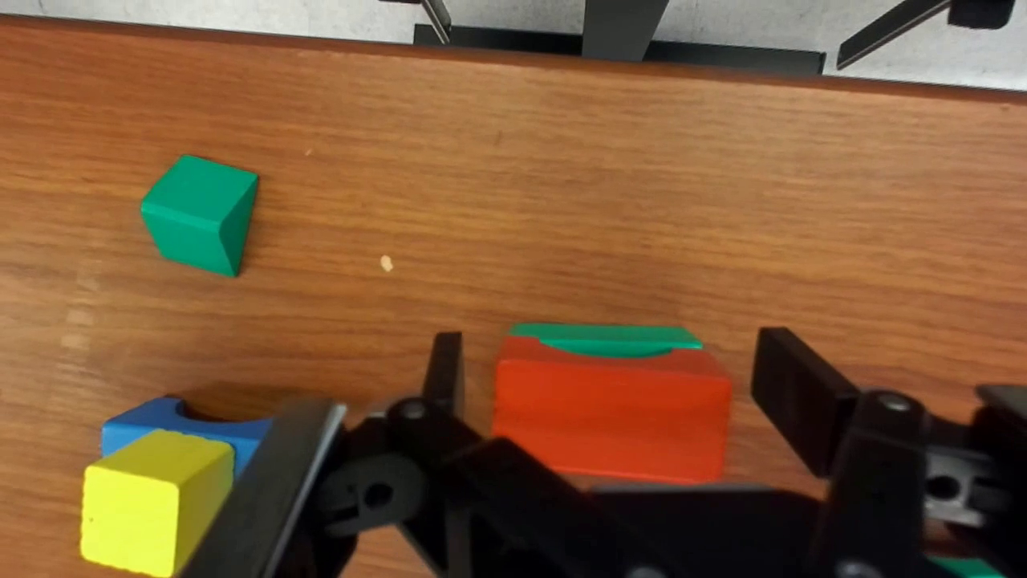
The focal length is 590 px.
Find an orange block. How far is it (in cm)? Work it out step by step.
Location: (613, 413)
Opposite edges: (495, 402), (728, 419)
Size in pixels = √((728 - 495)² + (419 - 402)²) = 234 px
Real size ≈ 6.3 cm
Distance = focal length · real size / size in pixels = 590 · 6.3 / 234 = 15.9 cm
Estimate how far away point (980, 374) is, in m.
0.204
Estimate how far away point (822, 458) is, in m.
0.130
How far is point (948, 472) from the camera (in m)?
0.112
